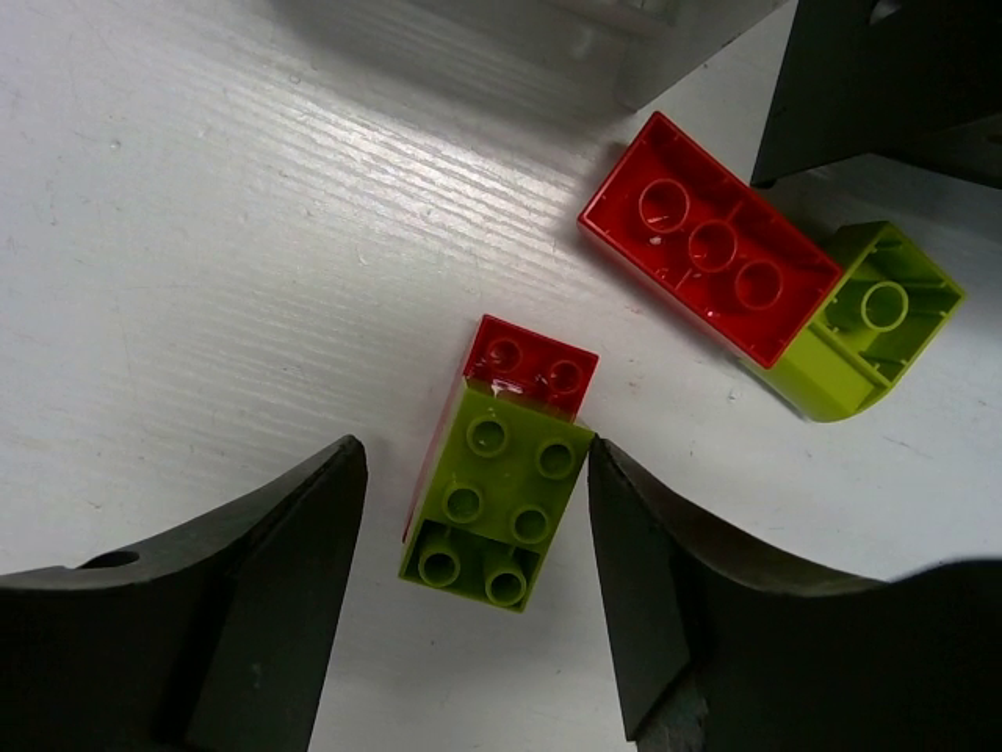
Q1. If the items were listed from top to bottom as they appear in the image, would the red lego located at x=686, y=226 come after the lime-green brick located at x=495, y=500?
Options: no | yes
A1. no

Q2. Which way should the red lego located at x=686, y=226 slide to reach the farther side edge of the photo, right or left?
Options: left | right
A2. left

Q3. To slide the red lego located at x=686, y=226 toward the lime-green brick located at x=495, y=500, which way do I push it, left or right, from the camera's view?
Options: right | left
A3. left

